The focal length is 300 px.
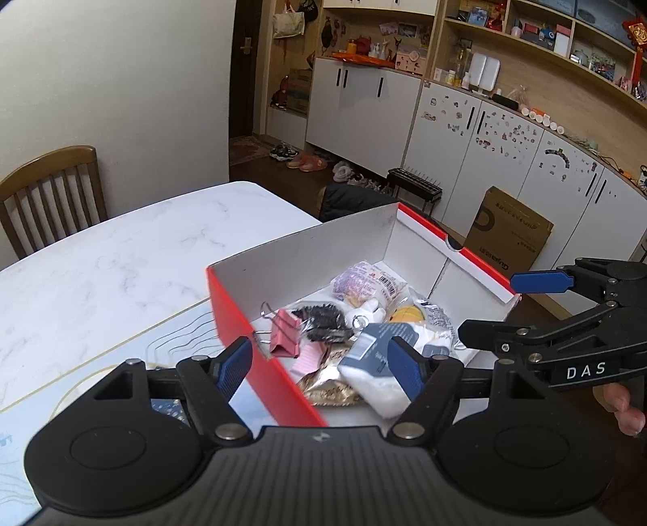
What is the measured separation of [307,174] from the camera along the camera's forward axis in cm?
246.8

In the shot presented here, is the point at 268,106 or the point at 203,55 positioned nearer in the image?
the point at 203,55

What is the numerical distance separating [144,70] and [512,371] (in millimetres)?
1237

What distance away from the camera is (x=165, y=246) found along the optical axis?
44.4 cm

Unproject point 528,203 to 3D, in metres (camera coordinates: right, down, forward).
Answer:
(1.211, -0.387, 1.432)

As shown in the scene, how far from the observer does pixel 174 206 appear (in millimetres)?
528

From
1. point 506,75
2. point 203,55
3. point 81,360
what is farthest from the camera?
point 506,75

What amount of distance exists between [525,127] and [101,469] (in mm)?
1895

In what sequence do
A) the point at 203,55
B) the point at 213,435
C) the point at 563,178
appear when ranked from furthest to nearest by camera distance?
1. the point at 563,178
2. the point at 203,55
3. the point at 213,435

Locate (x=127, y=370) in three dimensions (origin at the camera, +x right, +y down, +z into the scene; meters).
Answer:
(-0.063, 0.033, 0.080)

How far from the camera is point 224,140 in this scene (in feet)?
4.016

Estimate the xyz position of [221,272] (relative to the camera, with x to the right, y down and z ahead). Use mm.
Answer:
(-95, 3, 282)

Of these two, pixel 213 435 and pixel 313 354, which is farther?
pixel 313 354

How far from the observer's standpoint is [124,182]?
38.61 inches

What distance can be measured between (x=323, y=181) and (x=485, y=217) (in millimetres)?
1333

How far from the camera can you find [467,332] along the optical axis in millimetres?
170

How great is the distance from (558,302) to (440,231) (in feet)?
5.785

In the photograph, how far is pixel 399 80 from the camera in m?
1.694

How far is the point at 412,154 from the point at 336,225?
180.1 cm

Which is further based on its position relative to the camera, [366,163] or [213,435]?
[366,163]

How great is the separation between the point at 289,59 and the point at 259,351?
3065 mm

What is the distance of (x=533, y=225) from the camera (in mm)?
1337

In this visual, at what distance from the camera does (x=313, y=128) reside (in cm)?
244.2
